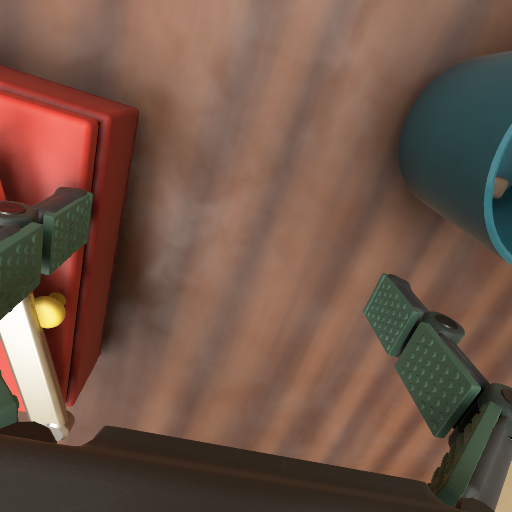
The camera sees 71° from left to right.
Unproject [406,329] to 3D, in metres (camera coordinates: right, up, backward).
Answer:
(0.063, -0.031, -0.149)

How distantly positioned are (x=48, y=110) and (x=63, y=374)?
0.457ft

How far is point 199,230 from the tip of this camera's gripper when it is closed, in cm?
6.8

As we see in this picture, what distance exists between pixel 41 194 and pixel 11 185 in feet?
0.040

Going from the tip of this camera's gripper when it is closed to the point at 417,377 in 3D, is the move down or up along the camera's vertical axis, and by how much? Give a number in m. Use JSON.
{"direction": "down", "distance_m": 0.045}

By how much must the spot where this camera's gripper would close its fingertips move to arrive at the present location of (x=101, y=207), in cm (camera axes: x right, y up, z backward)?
(-6.7, 2.4, -0.3)

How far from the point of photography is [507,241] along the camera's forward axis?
176 mm

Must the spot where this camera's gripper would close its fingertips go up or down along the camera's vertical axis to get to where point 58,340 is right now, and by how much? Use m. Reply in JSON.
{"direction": "down", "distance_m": 0.044}

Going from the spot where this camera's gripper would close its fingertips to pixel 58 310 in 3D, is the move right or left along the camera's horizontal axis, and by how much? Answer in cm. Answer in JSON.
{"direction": "left", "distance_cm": 8.2}

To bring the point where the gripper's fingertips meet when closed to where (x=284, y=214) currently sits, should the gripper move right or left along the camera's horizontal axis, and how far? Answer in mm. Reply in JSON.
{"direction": "right", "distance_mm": 26}

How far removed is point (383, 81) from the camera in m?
0.196

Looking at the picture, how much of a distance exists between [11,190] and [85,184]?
31 mm

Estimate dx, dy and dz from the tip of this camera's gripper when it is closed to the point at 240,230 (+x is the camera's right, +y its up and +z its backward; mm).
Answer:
(-2, 17, -60)

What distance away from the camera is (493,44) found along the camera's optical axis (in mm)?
190

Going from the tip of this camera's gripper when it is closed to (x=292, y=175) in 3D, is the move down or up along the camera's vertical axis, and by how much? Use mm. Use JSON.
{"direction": "up", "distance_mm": 49}

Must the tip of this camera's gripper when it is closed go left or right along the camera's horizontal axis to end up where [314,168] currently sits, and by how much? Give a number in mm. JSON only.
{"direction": "right", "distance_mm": 43}

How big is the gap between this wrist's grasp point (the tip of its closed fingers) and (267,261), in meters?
0.072

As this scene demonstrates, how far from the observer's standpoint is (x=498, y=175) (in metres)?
0.214

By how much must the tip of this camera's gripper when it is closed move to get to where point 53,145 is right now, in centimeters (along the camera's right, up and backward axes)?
(-7.5, 4.6, 2.4)

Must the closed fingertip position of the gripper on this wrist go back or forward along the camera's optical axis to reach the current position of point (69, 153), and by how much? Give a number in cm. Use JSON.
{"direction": "back", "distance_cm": 2.3}
